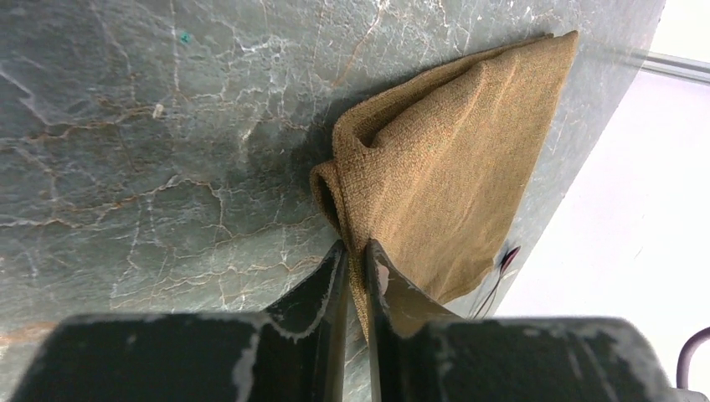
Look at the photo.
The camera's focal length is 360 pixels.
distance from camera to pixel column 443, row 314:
7.7 centimetres
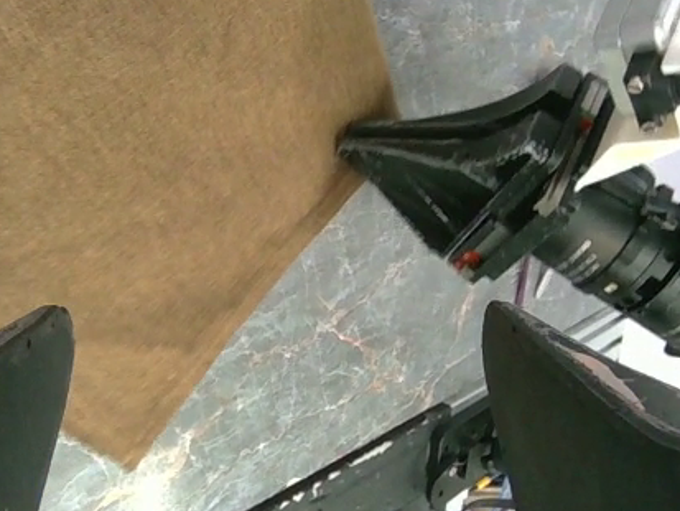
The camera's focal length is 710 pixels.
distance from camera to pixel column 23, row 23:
23.8 centimetres
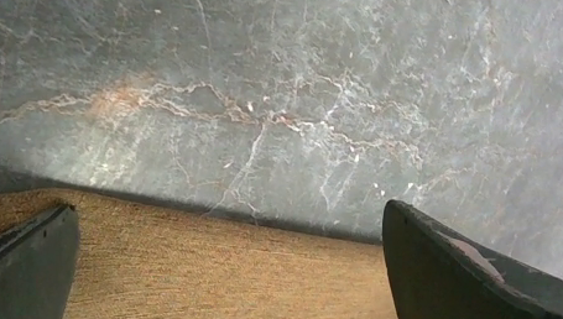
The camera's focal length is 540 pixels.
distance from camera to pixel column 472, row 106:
30.8 centimetres
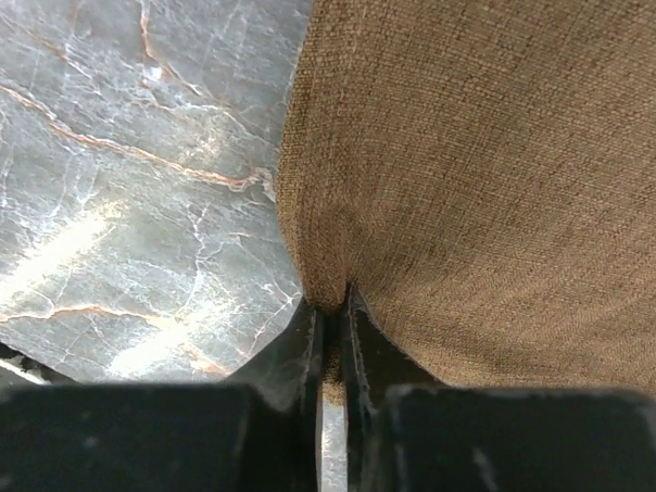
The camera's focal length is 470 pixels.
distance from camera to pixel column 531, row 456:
3.1 centimetres
